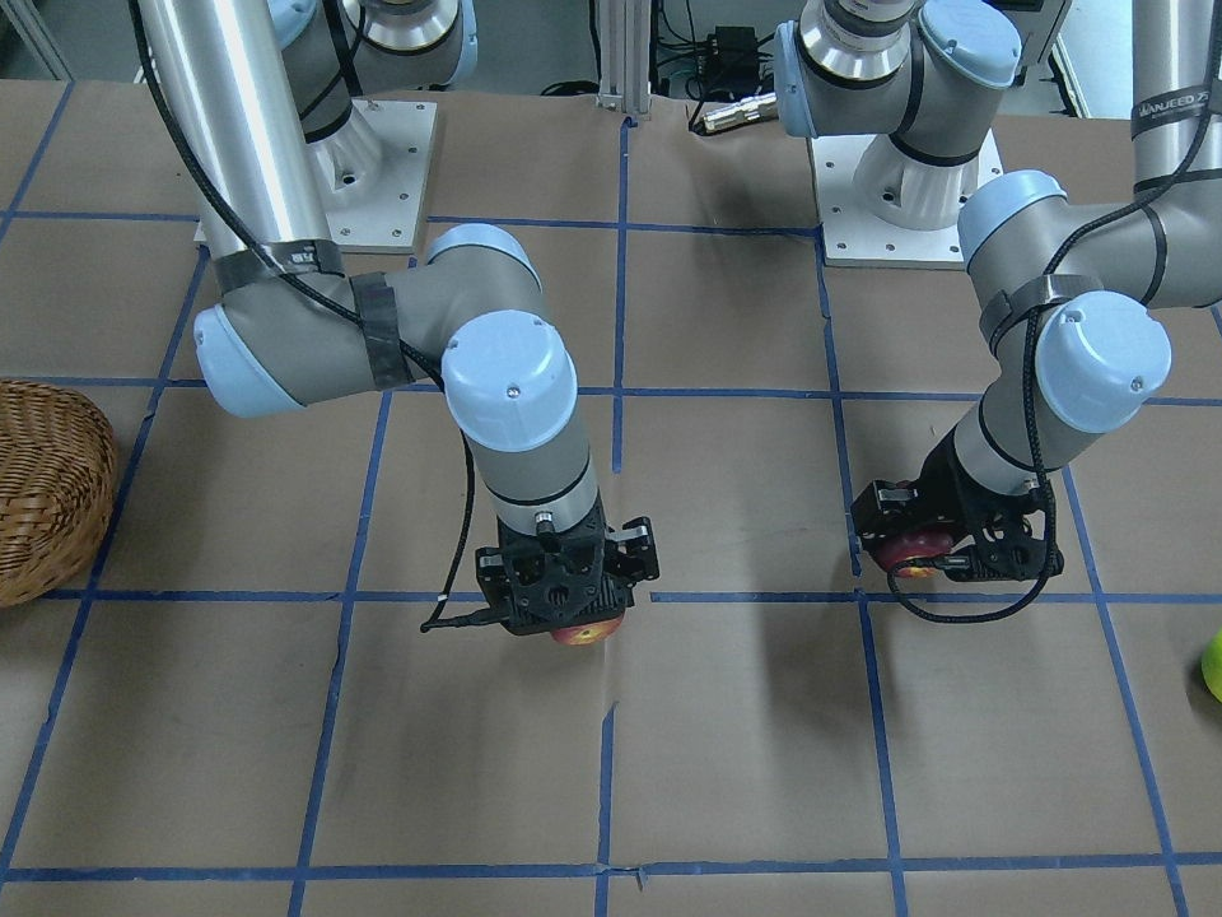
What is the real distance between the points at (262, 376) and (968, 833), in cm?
66.4
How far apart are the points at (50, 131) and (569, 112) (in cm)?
65.5
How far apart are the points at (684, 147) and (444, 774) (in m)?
0.816
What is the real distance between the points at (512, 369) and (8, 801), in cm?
61.8
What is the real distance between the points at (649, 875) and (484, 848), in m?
0.139
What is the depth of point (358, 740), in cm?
77.5
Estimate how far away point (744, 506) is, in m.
0.909
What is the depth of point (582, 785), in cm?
76.7
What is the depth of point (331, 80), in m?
0.942
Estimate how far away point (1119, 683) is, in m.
0.832
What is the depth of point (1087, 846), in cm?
76.2
